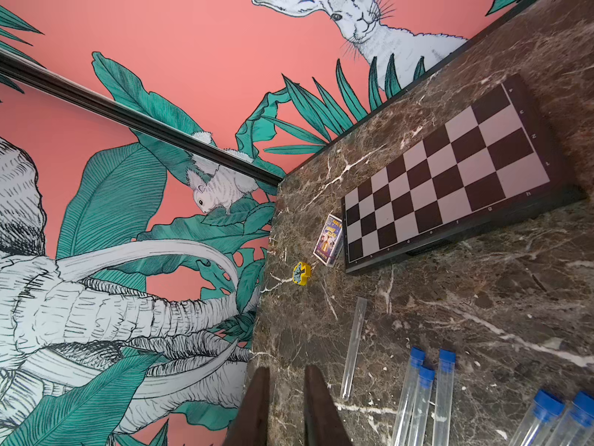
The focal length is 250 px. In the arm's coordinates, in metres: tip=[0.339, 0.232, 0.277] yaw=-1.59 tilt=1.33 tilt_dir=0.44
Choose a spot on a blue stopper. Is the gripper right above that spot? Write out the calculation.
Blue stopper: at (550, 407)
Spot straight below the gripper: (567, 396)
Gap right in the image ≈ -0.011 m
Gap up in the image ≈ -0.007 m
Image right, in the arm's axes = (cos(yaw), sin(yaw)) = (cos(-1.59), sin(-1.59)) = (-0.019, -1.000)
Image up, in the arm's axes = (-sin(yaw), cos(yaw)) = (1.000, -0.019)
Move = gap right × image right + gap up × image up = -0.011 × (-0.019, -1.000) + (-0.007) × (1.000, -0.019) = (-0.007, 0.011) m
New position = tip + move = (0.339, 0.232) + (-0.007, 0.011) = (0.332, 0.243) m
Length of the move = √((-0.007)² + 0.011²) = 0.013 m
Lined up (within 0.02 m)? 0.013 < 0.02, so yes
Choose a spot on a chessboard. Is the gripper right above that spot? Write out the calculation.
Chessboard: at (485, 174)
Spot straight below the gripper: (567, 396)
Gap right in the image ≈ 0.032 m, ignoring height (the point only appears left of the landing spot because of the viewpoint)
Gap up in the image ≈ 0.189 m
Image right, in the arm's axes = (cos(yaw), sin(yaw)) = (cos(-1.59), sin(-1.59)) = (-0.019, -1.000)
Image up, in the arm's axes = (-sin(yaw), cos(yaw)) = (1.000, -0.019)
Move = gap right × image right + gap up × image up = 0.032 × (-0.019, -1.000) + 0.189 × (1.000, -0.019) = (0.188, -0.036) m
New position = tip + move = (0.339, 0.232) + (0.188, -0.036) = (0.527, 0.196) m
Length of the move = √(0.188² + (-0.036)²) = 0.191 m
Lined up (within 0.02 m)? 0.191 ≥ 0.02, so no
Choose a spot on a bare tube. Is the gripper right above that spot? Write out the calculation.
Bare tube: at (361, 302)
Spot straight below the gripper: (567, 396)
Gap right in the image ≈ -0.191 m
Gap up in the image ≈ 0.125 m
Image right, in the arm's axes = (cos(yaw), sin(yaw)) = (cos(-1.59), sin(-1.59)) = (-0.019, -1.000)
Image up, in the arm's axes = (-sin(yaw), cos(yaw)) = (1.000, -0.019)
Move = gap right × image right + gap up × image up = -0.191 × (-0.019, -1.000) + 0.125 × (1.000, -0.019) = (0.129, 0.189) m
New position = tip + move = (0.339, 0.232) + (0.129, 0.189) = (0.468, 0.421) m
Length of the move = √(0.129² + 0.189²) = 0.229 m
Lined up (within 0.02 m)? 0.229 ≥ 0.02, so no
